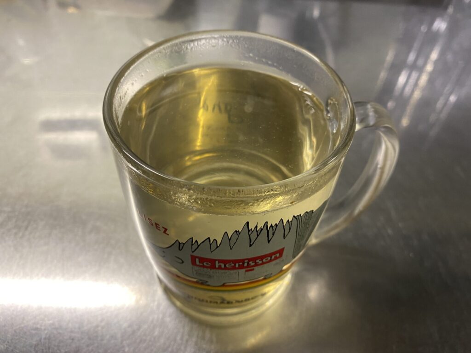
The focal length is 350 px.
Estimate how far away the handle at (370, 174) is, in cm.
14.8
